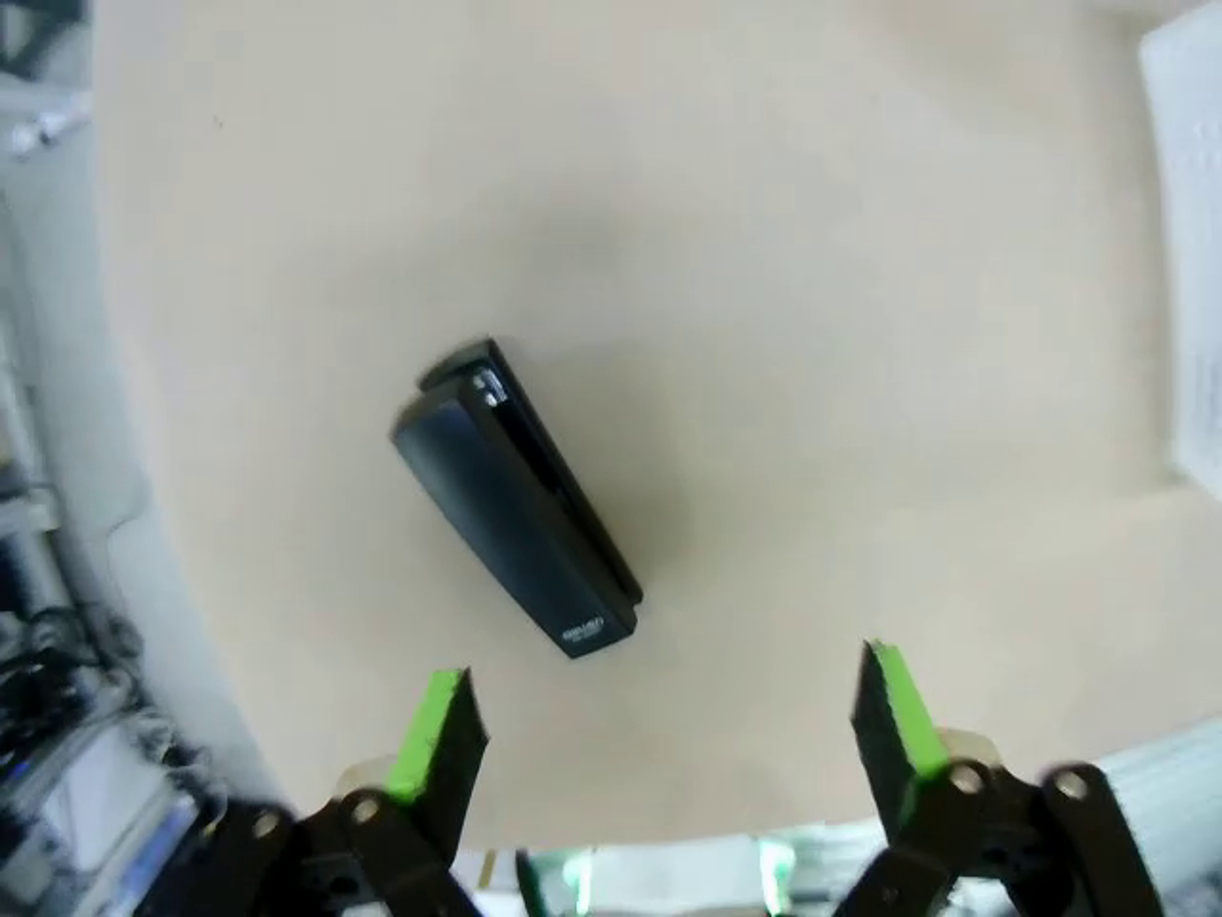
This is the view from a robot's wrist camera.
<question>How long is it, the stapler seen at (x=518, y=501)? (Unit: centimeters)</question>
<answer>about 12.1 cm</answer>
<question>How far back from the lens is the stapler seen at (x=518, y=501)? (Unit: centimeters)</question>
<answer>about 21.7 cm</answer>
